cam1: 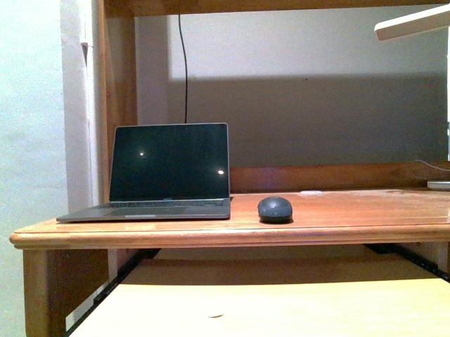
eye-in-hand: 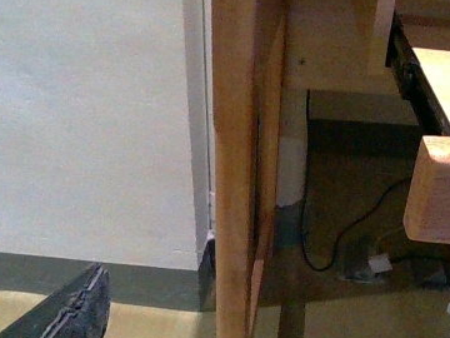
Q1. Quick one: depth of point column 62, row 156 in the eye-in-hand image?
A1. 85.6 cm.

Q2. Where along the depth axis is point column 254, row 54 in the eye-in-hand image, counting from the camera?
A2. 43.0 cm.

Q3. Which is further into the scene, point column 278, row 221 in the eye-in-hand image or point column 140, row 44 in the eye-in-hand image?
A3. Point column 278, row 221 in the eye-in-hand image.

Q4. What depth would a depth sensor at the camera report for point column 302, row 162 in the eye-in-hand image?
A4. 107.1 cm.

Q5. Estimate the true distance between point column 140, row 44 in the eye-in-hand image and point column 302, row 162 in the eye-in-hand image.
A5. 47.3 cm.

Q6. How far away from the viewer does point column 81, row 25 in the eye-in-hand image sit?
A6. 73.6 cm.

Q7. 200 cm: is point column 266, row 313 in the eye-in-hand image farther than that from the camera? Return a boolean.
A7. False

